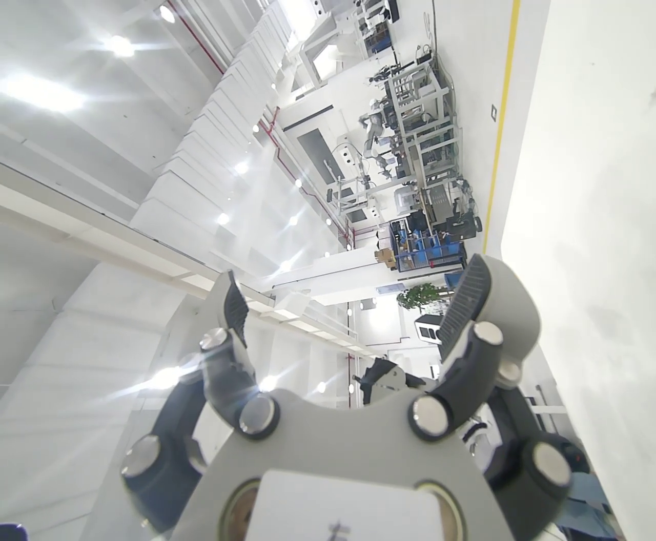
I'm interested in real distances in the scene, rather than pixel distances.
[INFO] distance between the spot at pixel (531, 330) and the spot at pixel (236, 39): 759 centimeters
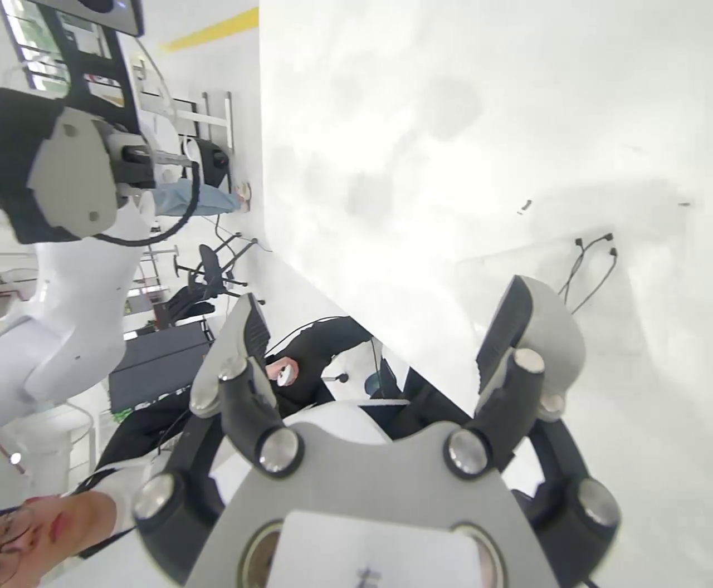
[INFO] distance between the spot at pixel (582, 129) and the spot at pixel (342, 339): 88 centimeters
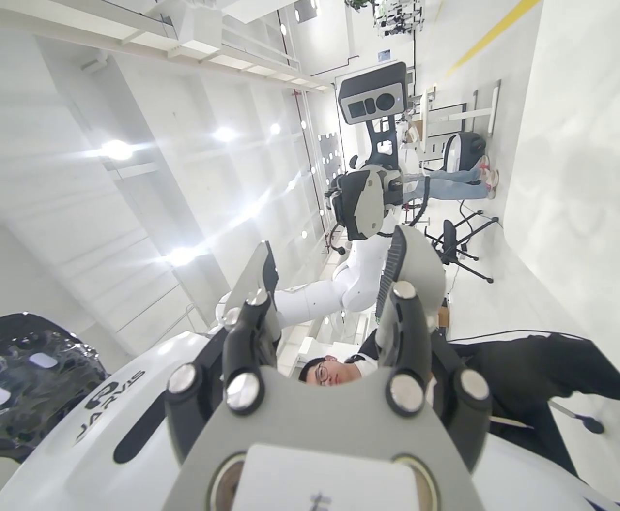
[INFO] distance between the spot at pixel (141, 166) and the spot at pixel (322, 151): 445 centimeters
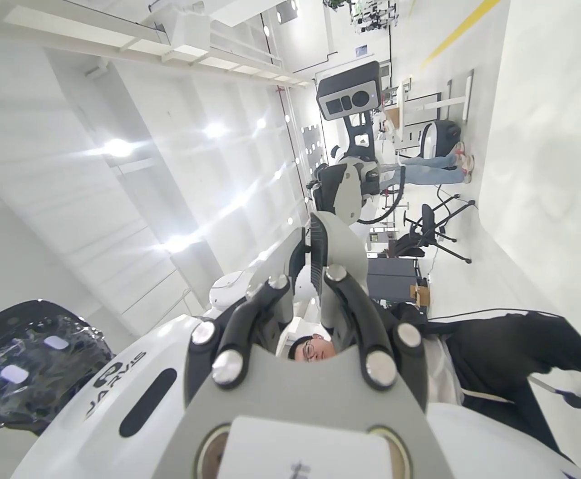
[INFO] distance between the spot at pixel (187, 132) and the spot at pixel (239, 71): 224 centimeters
